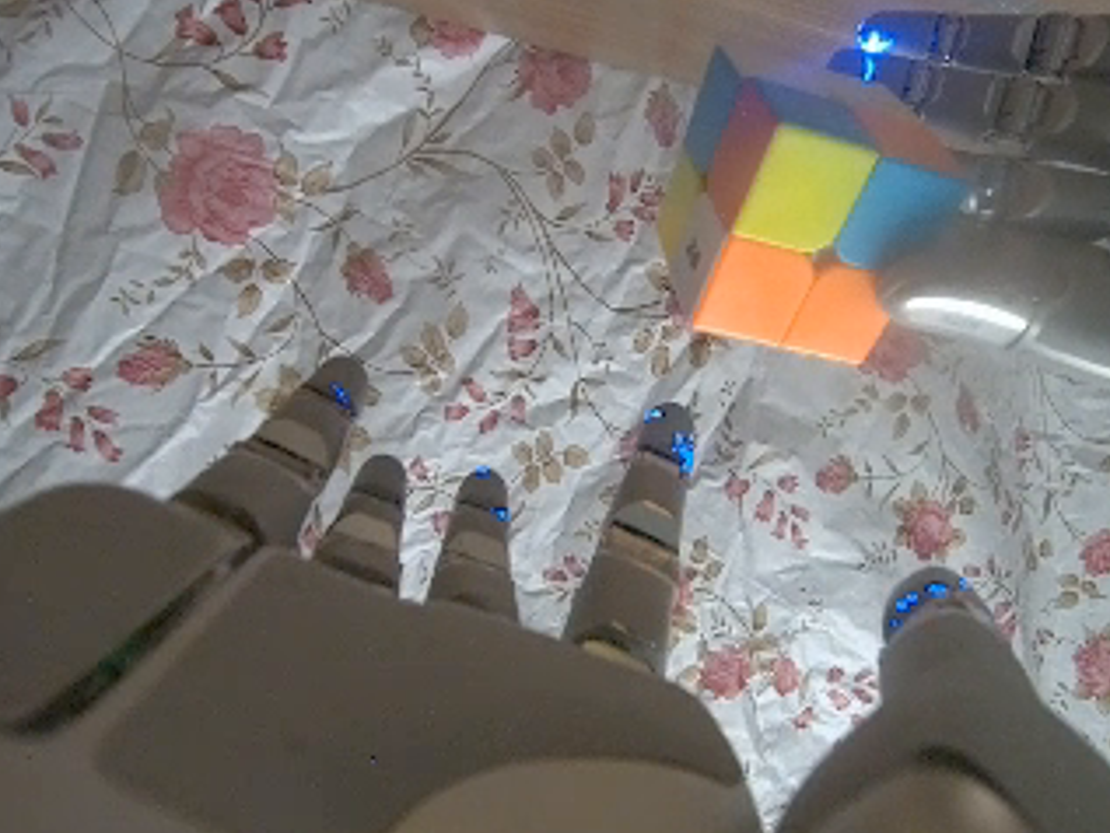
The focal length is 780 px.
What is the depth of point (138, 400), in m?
0.56
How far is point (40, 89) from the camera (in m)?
0.52
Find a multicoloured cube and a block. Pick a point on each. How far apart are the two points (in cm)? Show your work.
Multicoloured cube: pixel (814, 180), depth ≈ 16.7 cm
Block: pixel (838, 323), depth ≈ 18.8 cm
Gap across the image ≈ 2.9 cm
Depth gap = 18.8 - 16.7 = 2.1 cm
Total distance = √(gap across the image² + depth gap²) = √(2.9² + 2.1²) = 3.6 cm
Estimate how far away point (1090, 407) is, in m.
0.84
